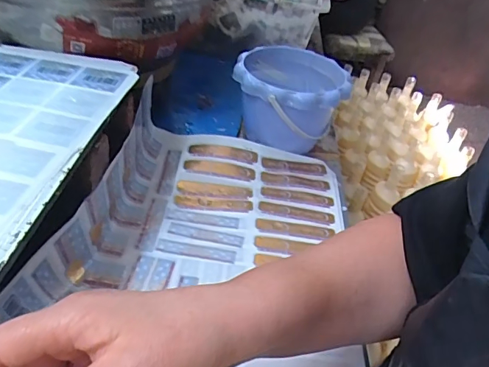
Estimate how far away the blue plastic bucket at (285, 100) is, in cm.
64.0
